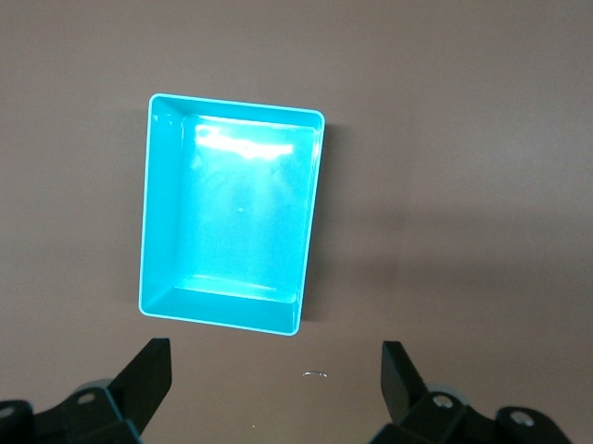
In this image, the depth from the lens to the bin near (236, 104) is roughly 18.8 inches.
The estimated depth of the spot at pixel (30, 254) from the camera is 25.0 inches.
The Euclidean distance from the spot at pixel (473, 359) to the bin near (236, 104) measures 22.5 inches.
